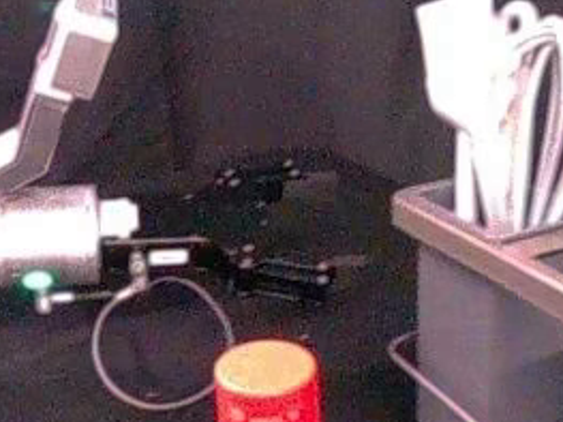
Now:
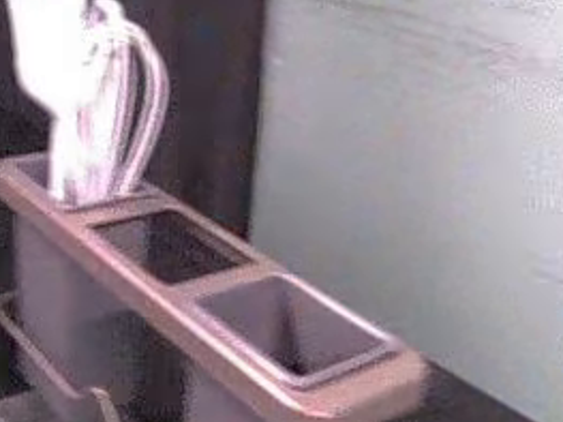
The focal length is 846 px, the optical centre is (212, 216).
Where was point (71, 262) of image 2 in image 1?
[509, 299]
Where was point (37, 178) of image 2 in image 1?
[448, 208]
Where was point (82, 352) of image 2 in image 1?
[511, 401]
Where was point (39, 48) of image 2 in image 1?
[447, 64]
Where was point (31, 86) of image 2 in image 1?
[440, 106]
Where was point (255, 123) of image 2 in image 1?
out of view
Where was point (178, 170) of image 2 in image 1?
hidden
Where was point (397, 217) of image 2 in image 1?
out of view
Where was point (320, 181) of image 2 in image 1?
out of view
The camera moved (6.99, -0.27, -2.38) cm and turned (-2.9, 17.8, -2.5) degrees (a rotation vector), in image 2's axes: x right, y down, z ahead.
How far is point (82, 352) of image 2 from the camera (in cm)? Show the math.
Same point in image 1: (511, 401)
Lens distortion: small
Corrected for the turn = (511, 401) rotated by (2.9, -17.8, 2.5) degrees = (228, 354)
Parallax in x = 228 - 82 = 146 px
Pixels from centre = 228 - 212 = 16 px
Depth = (focal length · move right - pixels from centre · move ahead) / parallax = (846 · 6.99 - 16 · (-2.38)) / 146 = (5913.54 - (-38.08)) / 146 = 5951.62 / 146 = 40.8 cm
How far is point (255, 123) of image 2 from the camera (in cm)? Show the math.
Same point in image 1: out of view, so can't triangulate
Depth ≈ 108.5 cm
